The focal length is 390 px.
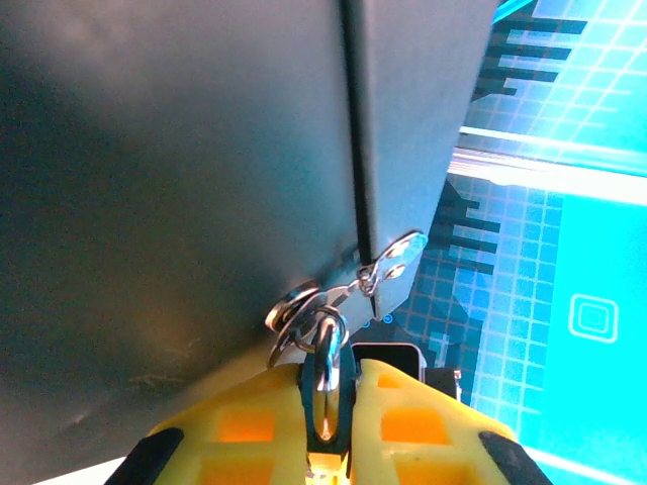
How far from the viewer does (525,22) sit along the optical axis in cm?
50.7

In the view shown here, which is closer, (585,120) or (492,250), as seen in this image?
(585,120)

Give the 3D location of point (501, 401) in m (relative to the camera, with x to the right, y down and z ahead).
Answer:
(0.302, 0.270, 0.659)

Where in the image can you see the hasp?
[389,265]

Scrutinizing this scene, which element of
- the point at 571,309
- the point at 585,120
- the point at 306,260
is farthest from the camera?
the point at 571,309

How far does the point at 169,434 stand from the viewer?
61 millimetres

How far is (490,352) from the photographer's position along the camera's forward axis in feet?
2.26

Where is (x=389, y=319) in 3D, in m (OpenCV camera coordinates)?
(0.123, 0.145, 0.732)

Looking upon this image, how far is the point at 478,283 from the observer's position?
0.73 meters

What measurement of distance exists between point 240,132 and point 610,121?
762 mm

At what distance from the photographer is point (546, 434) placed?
63.4cm

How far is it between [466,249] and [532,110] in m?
0.27

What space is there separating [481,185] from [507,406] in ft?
1.36

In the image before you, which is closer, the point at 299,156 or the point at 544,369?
the point at 299,156

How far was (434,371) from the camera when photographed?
0.693ft

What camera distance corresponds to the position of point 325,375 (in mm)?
71

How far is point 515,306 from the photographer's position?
70.9 centimetres
